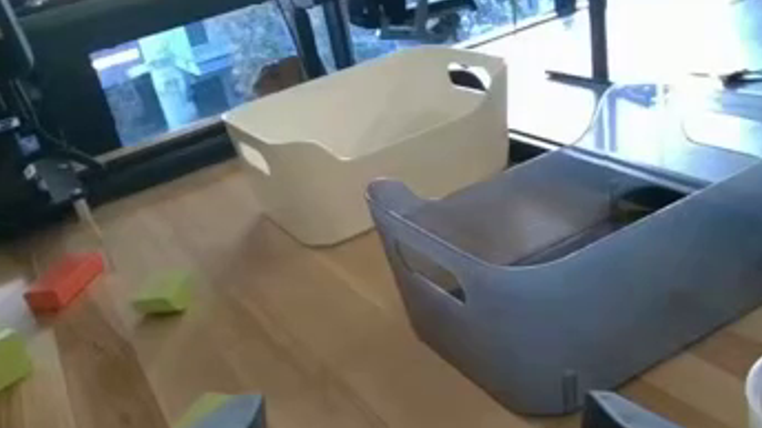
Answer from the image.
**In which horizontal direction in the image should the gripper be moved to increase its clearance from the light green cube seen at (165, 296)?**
right

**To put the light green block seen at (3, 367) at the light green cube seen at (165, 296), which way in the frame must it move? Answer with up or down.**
up

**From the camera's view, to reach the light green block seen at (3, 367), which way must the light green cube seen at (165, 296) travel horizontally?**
left

